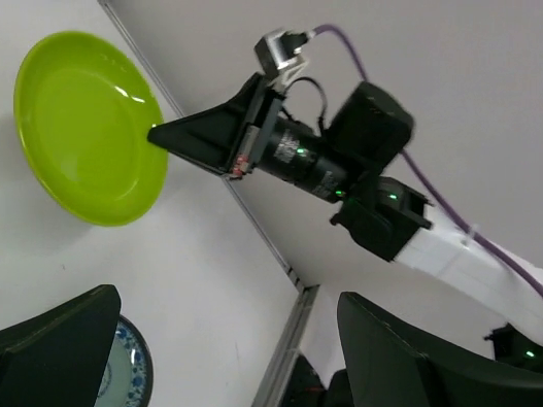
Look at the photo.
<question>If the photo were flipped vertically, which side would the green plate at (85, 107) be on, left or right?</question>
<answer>left</answer>
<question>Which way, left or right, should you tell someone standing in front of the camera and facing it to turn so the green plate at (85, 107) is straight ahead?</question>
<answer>right</answer>
